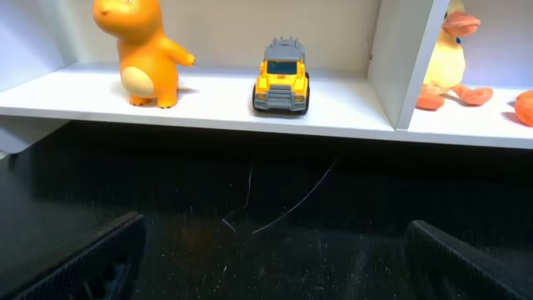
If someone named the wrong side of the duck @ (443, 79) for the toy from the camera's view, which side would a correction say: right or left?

left

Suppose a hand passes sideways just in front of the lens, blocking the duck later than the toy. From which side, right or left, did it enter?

left

